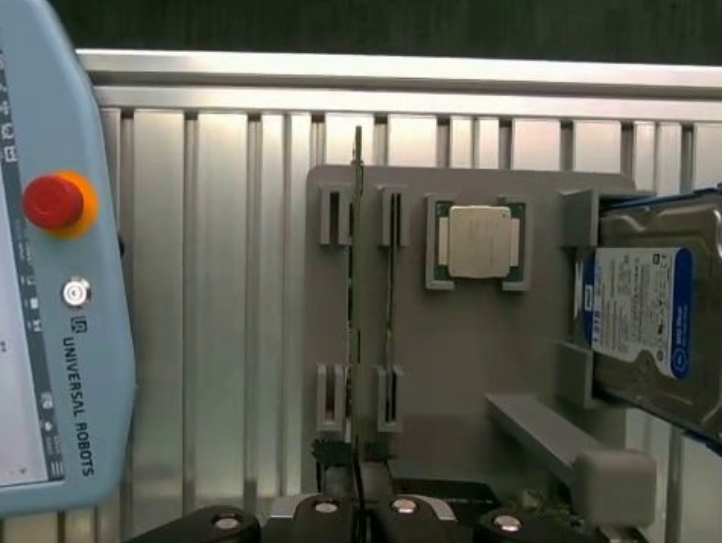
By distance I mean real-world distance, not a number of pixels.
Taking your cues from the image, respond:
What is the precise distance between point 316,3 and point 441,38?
26.7 centimetres

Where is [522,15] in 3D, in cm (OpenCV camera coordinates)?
(33.5, -53.3, 126.4)

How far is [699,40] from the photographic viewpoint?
1.31 meters

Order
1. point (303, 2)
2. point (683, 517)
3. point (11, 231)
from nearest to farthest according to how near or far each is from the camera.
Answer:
point (11, 231), point (683, 517), point (303, 2)

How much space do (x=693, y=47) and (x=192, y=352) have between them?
1344 mm

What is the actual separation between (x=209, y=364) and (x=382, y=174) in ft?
0.53

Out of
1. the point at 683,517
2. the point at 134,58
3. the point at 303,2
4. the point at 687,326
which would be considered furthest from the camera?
the point at 303,2

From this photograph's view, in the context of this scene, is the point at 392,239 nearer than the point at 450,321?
Yes

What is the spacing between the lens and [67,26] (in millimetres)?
1175

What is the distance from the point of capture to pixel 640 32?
1.29 metres

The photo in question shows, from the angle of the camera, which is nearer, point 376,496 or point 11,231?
point 376,496

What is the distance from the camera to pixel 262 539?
0.335ft

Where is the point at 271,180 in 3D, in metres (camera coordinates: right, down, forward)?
(-0.057, -0.057, 0.376)

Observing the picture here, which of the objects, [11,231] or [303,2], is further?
[303,2]

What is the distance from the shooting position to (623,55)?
1287 millimetres

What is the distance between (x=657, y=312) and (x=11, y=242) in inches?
13.51

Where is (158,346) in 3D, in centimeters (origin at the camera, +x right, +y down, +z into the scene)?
(-12.8, 4.7, 37.2)

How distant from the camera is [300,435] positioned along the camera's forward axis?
0.38 m

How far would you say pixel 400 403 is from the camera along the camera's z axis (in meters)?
0.36

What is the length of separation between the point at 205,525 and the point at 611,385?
0.29 metres

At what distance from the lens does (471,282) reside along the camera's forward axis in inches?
14.95

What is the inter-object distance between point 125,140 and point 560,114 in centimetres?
27.7

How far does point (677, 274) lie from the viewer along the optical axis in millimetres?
278
